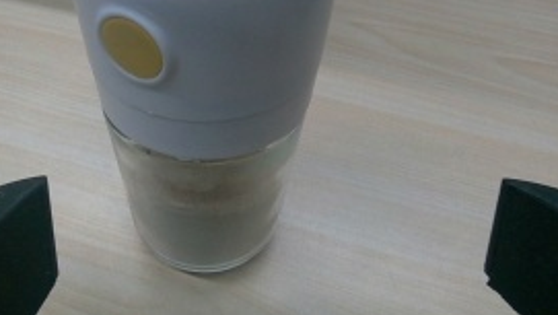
Input: distance the spot at pixel <256, 231> and the spot at pixel <167, 101>
In m, please.
Output: 0.089
Input: How much distance separates the camera from the spot at pixel <31, 285>, in m?
Output: 0.076
Input: How long would a straight line from the spot at pixel <206, 81> to the spot at pixel <503, 62> be, in m?
Output: 0.290
Input: Is the spot at pixel <73, 149> or is the spot at pixel <503, 62> the farther one from the camera?
Output: spot at pixel <503, 62>
Input: What's the range from the camera to the spot at pixel <167, 101>, in m?
Output: 0.113
Input: What is the depth value of the spot at pixel <157, 75>, in m?
Output: 0.106
Input: quick check: the spot at pixel <206, 81> or the spot at pixel <256, 231> closer to cam?
Output: spot at pixel <206, 81>
